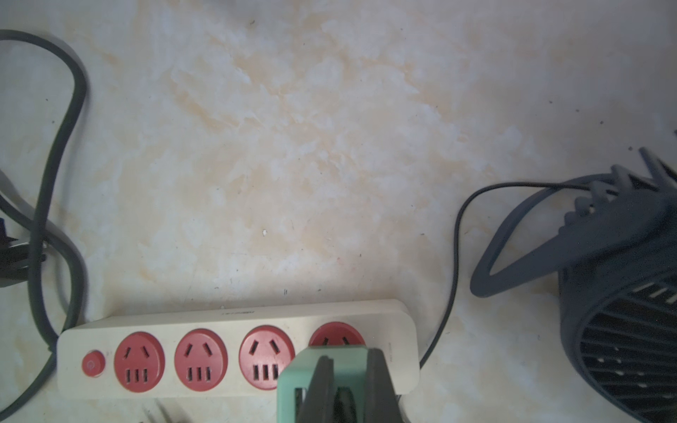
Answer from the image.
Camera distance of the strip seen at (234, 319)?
0.146 m
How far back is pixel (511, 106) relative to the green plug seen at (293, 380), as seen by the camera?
0.063 m
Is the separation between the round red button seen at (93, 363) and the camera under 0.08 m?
No
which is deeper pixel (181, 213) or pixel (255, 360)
Pixel (181, 213)
